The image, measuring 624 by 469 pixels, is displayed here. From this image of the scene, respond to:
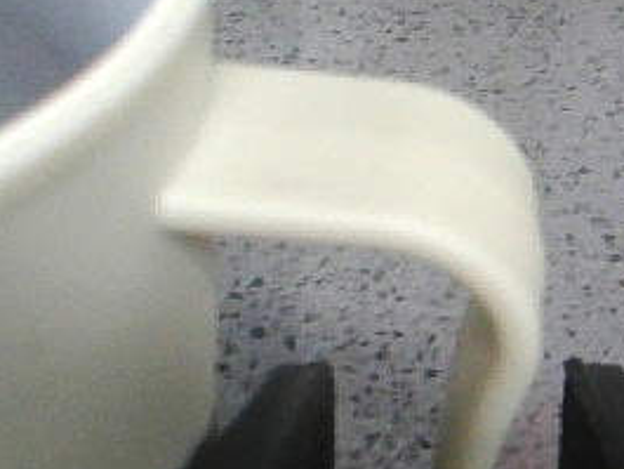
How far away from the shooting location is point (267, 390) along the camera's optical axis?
0.11 meters

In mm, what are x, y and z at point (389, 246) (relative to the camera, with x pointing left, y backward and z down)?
(-5, -77, 1)

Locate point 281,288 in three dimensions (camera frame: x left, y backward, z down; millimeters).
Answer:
(5, -195, 9)

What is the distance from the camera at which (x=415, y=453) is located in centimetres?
16.8

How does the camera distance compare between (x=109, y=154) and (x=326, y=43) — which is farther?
(x=326, y=43)

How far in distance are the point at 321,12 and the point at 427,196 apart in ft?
0.62

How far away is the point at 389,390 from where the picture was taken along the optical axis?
0.18m

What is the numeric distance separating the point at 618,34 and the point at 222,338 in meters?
0.12

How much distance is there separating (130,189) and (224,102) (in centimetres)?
1.3

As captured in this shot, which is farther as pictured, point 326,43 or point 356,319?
point 326,43

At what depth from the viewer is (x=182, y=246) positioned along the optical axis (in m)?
0.08

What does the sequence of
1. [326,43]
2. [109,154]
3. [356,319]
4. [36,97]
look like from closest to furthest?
[109,154] < [36,97] < [356,319] < [326,43]

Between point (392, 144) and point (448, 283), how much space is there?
115 mm

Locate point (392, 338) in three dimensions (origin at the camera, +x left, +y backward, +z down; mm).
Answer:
(-13, -185, 17)

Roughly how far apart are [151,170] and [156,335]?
0.01 metres

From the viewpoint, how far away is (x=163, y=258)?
0.08 metres

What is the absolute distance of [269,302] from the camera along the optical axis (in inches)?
7.57

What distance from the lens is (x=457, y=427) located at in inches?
3.66

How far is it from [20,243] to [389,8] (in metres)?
0.20

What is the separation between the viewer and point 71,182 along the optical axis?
69 mm

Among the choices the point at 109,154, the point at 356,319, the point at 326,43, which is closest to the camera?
the point at 109,154

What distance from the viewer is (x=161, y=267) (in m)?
0.08

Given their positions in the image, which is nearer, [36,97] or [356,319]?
[36,97]
